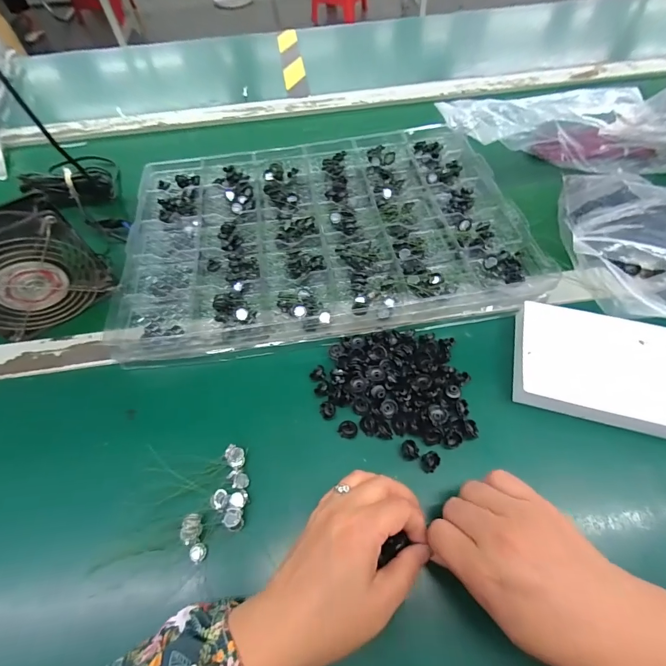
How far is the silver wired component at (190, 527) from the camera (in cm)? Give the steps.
Opposite edges: (194, 513), (188, 545)
True span ≈ 2.5 cm
Span in pixels = √((194 - 188)² + (545 - 513)²) = 33 px
Focal length ≈ 370 px
Distance from the camera = focal length · true span / span in pixels = 370 · 2.5 / 33 = 28.0 cm
